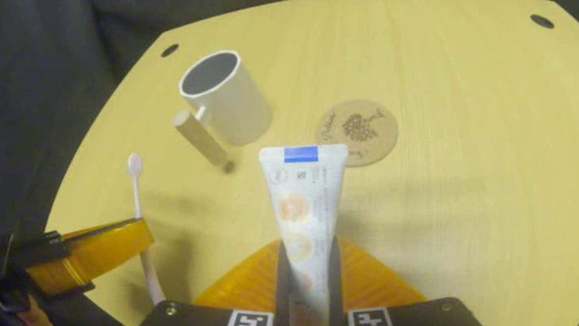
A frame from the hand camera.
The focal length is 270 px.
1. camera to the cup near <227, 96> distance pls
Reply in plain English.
It's about 26.1 cm away.
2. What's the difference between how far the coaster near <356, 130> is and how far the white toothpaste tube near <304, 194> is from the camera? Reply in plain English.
The coaster near <356, 130> sits 17.6 cm further back.
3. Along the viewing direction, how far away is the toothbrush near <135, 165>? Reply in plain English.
It's roughly 20.4 cm from the lens.
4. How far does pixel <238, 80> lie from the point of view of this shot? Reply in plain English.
Somewhere near 26.0 cm.
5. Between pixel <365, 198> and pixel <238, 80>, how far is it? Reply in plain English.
Looks like 18.7 cm.
